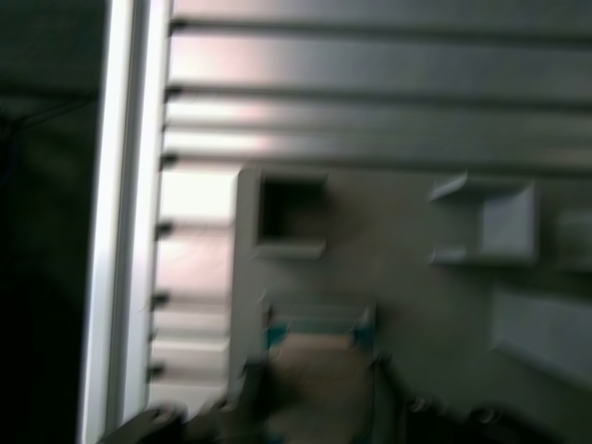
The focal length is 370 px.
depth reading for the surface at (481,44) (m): 0.210
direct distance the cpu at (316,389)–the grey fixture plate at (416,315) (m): 0.078
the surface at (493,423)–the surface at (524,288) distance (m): 0.121
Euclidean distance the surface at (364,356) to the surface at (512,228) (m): 0.093
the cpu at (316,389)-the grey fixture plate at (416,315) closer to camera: cpu
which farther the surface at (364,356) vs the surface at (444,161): surface at (444,161)
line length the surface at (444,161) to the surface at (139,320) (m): 0.195
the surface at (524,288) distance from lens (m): 0.198
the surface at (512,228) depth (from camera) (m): 0.172
